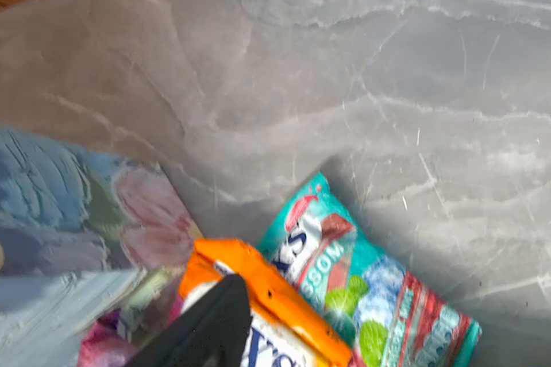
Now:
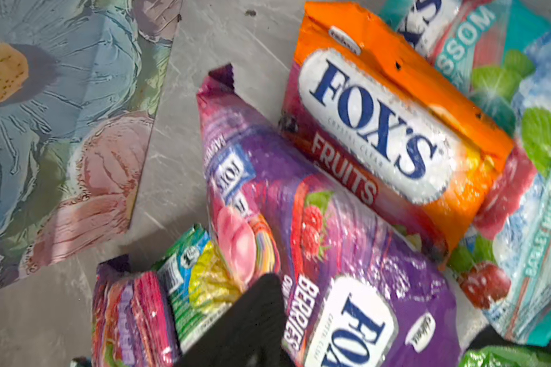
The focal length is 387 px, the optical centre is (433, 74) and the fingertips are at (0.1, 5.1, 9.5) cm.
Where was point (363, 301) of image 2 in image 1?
out of view
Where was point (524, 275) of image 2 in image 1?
out of view
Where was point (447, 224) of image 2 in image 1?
out of view
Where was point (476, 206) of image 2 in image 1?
out of view
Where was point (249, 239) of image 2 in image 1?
out of view
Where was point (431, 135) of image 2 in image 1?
[292, 353]
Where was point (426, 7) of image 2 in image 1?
[295, 242]
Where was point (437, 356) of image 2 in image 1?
out of view
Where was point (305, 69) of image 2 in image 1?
[189, 302]
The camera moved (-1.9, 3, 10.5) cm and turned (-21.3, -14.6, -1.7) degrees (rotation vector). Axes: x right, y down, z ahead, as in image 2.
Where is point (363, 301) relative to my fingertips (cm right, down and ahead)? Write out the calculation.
In image 1: out of view, so can't triangulate
Estimated depth ≈ 16.2 cm
Right of the camera ≈ -2.9 cm
Down from the camera ≈ 8.9 cm
From the fingertips = (right, down, depth) − fingertips = (-2.9, 8.9, 16.2) − (0.1, 5.1, 9.5) = (-3.0, 3.8, 6.7) cm
Between the fingers? no
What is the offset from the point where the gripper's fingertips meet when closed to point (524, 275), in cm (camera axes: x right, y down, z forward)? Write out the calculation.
In image 1: out of view, so can't triangulate
Estimated depth ≈ 17.0 cm
Right of the camera ≈ 4.0 cm
Down from the camera ≈ 8.2 cm
From the fingertips = (right, down, depth) − fingertips = (4.0, 8.2, 17.0) − (0.1, 5.1, 9.5) = (3.9, 3.1, 7.5) cm
Between the fingers? no
